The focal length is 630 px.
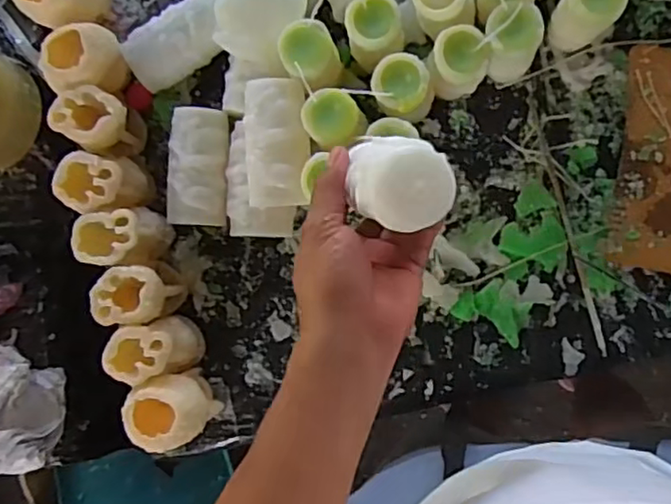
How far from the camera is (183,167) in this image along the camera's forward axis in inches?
26.69

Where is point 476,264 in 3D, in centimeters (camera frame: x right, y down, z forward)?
(14.9, 1.3, 66.0)

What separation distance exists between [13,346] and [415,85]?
0.548m

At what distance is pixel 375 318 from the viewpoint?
38.9 cm

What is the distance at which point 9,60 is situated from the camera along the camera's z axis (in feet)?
2.482

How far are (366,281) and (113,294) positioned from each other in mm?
367

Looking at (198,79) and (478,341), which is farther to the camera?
(198,79)

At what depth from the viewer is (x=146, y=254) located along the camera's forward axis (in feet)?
2.290

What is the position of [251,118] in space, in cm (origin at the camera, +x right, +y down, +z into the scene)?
(-8.1, -13.0, 62.0)

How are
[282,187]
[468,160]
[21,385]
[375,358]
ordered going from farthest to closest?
[21,385] → [468,160] → [282,187] → [375,358]

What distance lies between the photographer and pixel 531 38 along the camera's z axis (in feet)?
1.863

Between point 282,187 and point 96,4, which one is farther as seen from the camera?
point 96,4

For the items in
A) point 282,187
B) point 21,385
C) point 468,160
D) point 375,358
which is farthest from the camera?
point 21,385

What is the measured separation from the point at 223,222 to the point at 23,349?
0.951 feet

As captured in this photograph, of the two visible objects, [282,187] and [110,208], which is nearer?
[282,187]

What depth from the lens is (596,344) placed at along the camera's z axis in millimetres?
627

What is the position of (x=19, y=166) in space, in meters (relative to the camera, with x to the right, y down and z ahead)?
(-0.382, -0.104, 0.790)

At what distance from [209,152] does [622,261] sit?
44.0cm

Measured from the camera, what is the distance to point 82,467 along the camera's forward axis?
132.6cm

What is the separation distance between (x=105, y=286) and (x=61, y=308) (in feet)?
0.512

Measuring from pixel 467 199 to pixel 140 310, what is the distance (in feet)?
1.177

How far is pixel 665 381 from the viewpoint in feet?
4.157

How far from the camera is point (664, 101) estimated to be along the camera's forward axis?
622 mm
